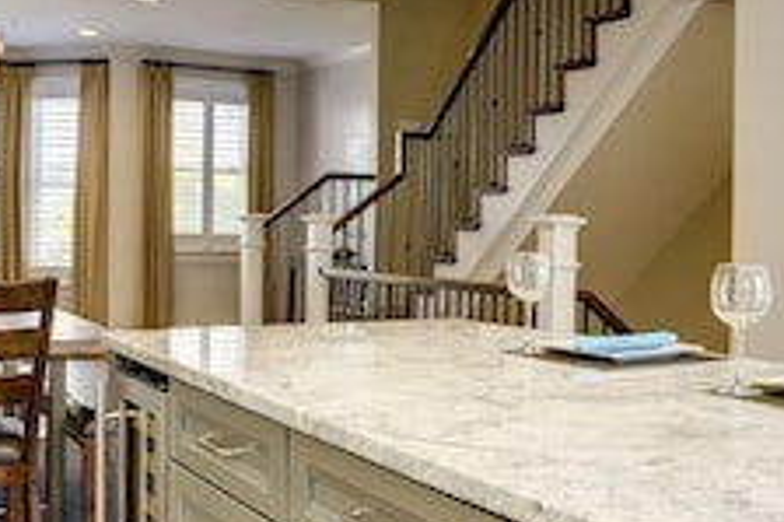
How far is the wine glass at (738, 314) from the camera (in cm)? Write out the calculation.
Endpoints: (741, 261), (741, 395)
Physical size ≈ 22.8 cm
Size in the image = 395 − 261 = 134 px
Focal length ≈ 1160 px
Distance from the camera = focal length × physical size / size in the image = 1160 × 22.8 / 134 = 197.4 cm
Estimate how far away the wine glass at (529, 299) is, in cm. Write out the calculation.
Endpoints: (526, 250), (526, 353)
Physical size ≈ 20.4 cm
Size in the image = 353 − 250 = 103 px
Distance from the camera = focal length × physical size / size in the image = 1160 × 20.4 / 103 = 229.7 cm
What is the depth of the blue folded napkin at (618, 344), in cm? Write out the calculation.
Endpoints: (571, 349), (678, 342)
Physical size ≈ 20.9 cm
Size in the image = √((678 − 571)² + (349 − 342)²) = 107 px
Distance from the camera = focal length × physical size / size in the image = 1160 × 20.9 / 107 = 226.6 cm
